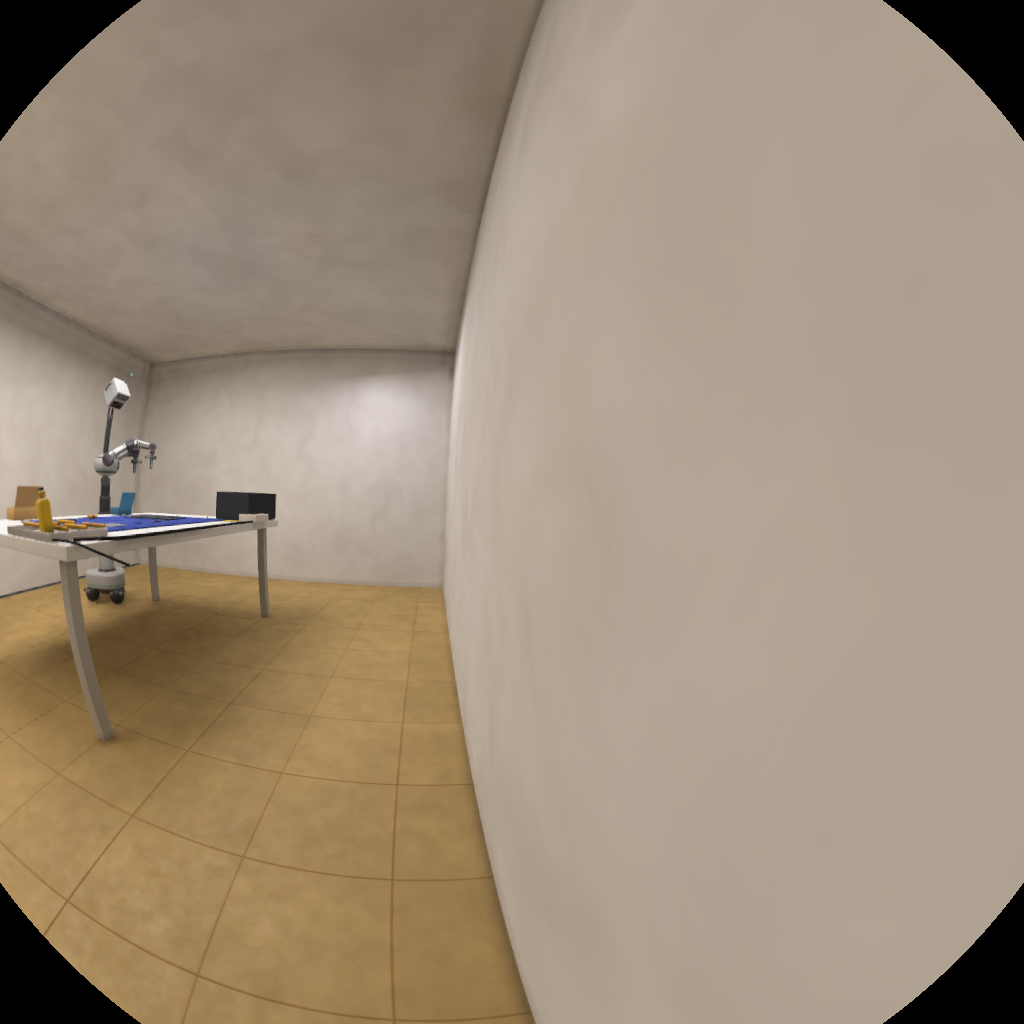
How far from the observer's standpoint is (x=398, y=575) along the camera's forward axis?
3.910 metres

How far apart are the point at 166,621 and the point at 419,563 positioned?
2586 millimetres

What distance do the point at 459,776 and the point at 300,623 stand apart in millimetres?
1903

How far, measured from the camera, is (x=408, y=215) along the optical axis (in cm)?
171.0

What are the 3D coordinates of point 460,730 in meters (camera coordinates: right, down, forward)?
(-0.208, 0.881, 1.355)

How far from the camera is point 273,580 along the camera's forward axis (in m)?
3.539

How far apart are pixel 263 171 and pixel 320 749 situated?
2693mm

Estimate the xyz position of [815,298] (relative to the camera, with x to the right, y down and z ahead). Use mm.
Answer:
(106, -75, 88)

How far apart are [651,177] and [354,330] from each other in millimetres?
3867

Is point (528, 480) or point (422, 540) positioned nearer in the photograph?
point (528, 480)

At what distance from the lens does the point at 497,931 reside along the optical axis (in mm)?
458

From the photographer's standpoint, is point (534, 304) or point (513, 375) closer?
point (534, 304)

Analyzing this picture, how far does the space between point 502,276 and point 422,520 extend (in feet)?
10.963

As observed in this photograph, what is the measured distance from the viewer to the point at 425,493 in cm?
394.9

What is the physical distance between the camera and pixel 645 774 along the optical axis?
178 millimetres

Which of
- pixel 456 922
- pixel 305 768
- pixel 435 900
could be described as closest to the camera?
pixel 456 922

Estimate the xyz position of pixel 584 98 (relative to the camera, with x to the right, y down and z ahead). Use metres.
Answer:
(0.088, -0.500, 0.257)

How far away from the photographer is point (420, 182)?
1436mm

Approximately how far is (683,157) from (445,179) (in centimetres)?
204.3

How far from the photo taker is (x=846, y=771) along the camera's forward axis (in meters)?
0.066

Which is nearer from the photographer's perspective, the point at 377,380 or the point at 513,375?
the point at 513,375

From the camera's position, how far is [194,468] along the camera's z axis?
3.363m

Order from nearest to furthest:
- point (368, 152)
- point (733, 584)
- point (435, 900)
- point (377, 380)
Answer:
point (733, 584) < point (435, 900) < point (368, 152) < point (377, 380)
